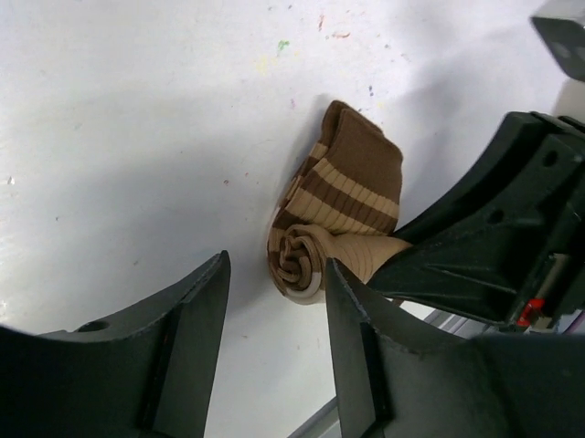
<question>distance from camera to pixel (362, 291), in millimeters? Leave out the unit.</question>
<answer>103</answer>
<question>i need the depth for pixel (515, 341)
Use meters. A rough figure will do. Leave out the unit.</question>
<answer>0.03</answer>
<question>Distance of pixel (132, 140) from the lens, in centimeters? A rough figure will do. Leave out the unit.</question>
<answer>15</answer>
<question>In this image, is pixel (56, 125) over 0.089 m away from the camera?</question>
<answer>yes</answer>
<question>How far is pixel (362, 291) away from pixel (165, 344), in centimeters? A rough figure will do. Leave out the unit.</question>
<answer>5</answer>
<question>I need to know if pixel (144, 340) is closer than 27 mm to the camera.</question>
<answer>no</answer>
